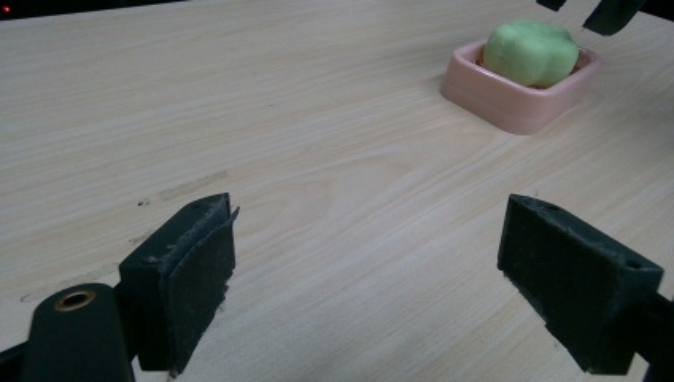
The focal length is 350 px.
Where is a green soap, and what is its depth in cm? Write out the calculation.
Location: (530, 54)
Edges: (485, 44), (573, 62)
Size in the image = sqrt((573 - 485)^2 + (62 - 44)^2) = 90 px
Physical size ≈ 6.6 cm
Depth = focal length * physical size / size in the image = 350 * 6.6 / 90 = 25.7 cm
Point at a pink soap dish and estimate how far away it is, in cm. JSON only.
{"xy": [520, 107], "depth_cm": 24.9}
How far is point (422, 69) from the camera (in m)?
0.324
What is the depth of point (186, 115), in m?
0.247
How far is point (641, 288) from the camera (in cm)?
6.3
